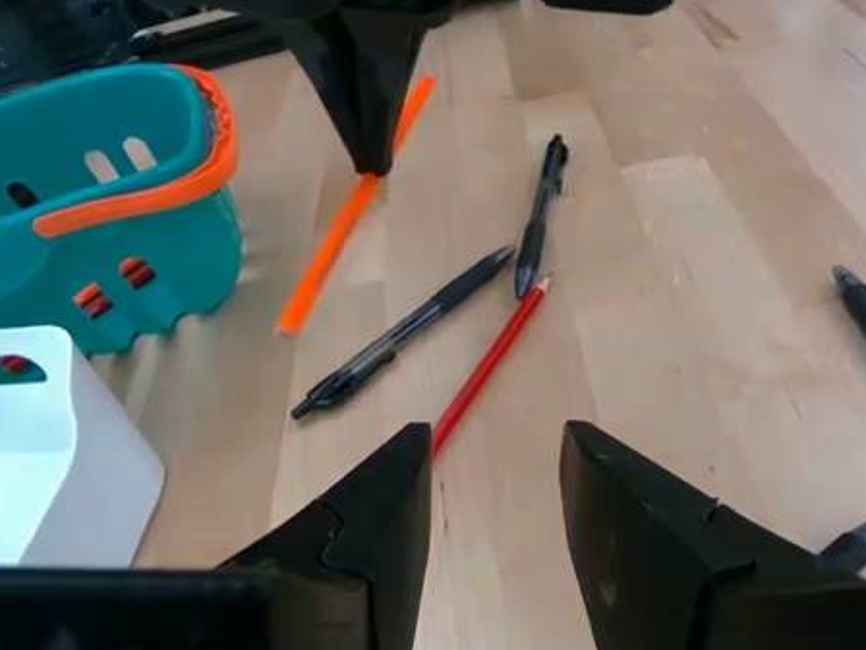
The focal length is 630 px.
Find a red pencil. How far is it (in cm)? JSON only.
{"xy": [528, 304], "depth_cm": 30.6}
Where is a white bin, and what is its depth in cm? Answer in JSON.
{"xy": [0, 476], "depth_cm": 30.3}
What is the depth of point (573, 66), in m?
0.462
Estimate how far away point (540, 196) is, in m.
0.355
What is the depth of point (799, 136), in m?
0.353
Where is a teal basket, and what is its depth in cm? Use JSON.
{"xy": [43, 217], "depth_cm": 26.7}
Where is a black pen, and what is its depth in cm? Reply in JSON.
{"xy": [335, 389], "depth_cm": 29.3}
